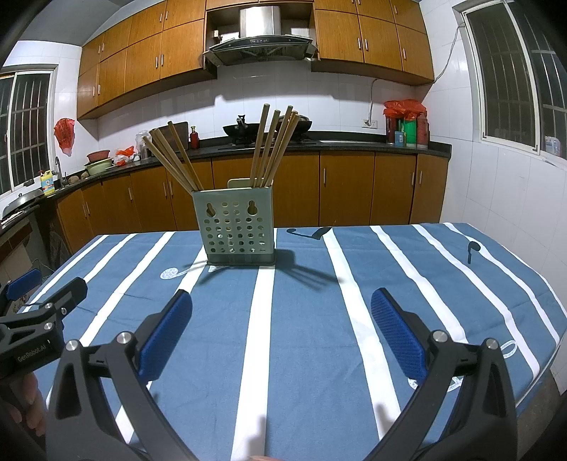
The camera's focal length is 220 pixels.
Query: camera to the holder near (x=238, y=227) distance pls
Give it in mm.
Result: Estimated at 358 mm.
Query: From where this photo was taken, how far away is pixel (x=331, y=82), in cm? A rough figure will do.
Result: I'd say 166 cm.
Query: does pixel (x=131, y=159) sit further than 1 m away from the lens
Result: Yes.
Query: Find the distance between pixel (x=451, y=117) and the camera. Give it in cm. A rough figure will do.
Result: 122 cm, roughly.
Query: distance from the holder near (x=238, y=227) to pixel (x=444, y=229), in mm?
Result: Somewhere around 543 mm.
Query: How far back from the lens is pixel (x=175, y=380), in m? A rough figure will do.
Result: The depth is 0.18 m.
